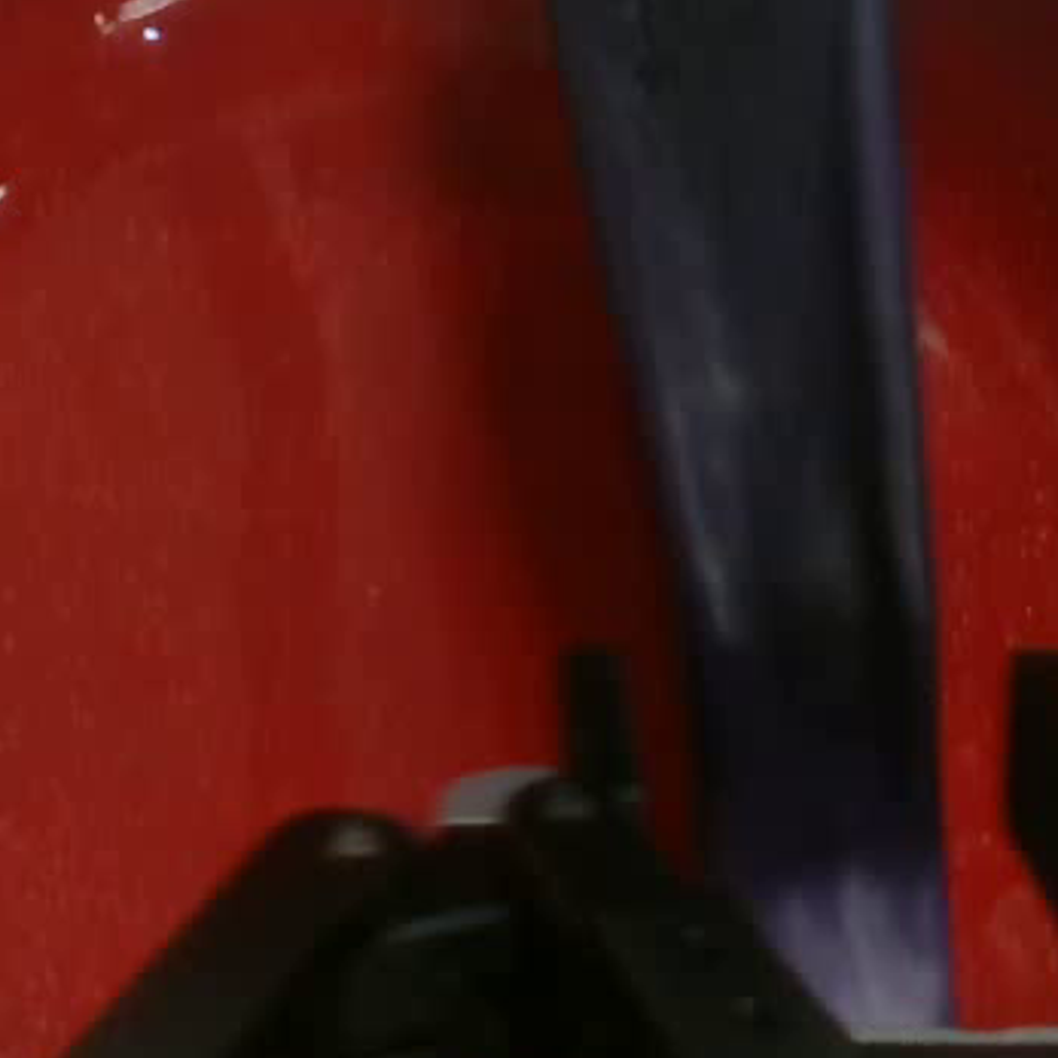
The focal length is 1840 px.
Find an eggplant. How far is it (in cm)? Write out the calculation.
Pixel: (739, 291)
Endpoints: (638, 369), (916, 332)
Size in pixels = √((916 − 638)² + (369 − 332)²) = 280 px
Actual size ≈ 3.1 cm
Depth = focal length × actual size ÷ size in pixels = 1840 × 3.1 ÷ 280 = 20.4 cm
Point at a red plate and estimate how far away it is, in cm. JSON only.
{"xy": [86, 474], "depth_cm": 25.9}
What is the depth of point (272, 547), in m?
0.254
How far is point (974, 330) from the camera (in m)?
0.243
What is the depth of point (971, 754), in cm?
23.7
